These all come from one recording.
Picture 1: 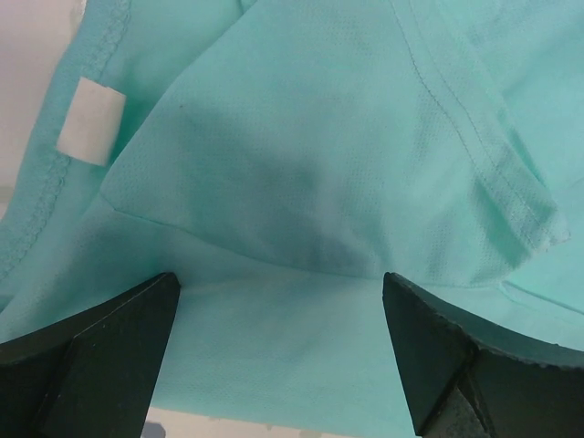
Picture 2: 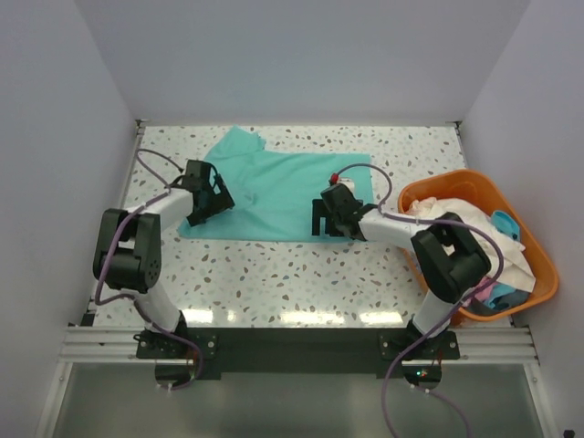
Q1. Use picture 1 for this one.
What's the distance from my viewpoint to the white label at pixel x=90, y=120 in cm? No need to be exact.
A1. 12 cm.

